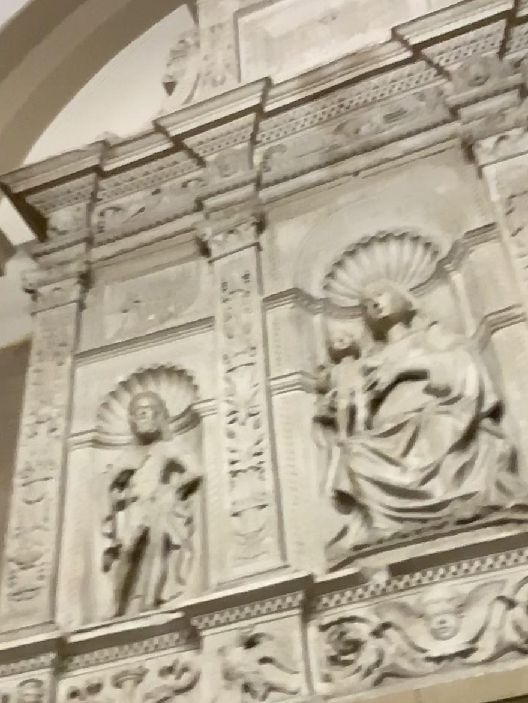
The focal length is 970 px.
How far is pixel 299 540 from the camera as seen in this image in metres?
2.11

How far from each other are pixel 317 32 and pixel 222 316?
124cm

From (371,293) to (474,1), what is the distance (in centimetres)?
110

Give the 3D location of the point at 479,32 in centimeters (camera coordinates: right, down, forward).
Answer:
(65, -96, 299)

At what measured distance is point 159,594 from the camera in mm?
2183

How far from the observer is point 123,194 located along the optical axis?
317cm

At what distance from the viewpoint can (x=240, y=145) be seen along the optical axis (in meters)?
3.09

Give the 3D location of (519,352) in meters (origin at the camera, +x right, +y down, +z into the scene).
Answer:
(0.59, 0.00, 2.22)

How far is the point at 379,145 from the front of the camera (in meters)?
2.90

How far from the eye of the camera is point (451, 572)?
6.21 ft

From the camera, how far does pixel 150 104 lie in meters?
3.37

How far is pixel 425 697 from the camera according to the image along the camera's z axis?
1.60 m

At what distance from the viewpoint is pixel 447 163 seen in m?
2.77

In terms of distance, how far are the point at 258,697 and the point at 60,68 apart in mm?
3050

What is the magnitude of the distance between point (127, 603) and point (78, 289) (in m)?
1.11

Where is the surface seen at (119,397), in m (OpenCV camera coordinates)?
(-0.40, 0.12, 2.64)

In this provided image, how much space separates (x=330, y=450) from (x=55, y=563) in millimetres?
718
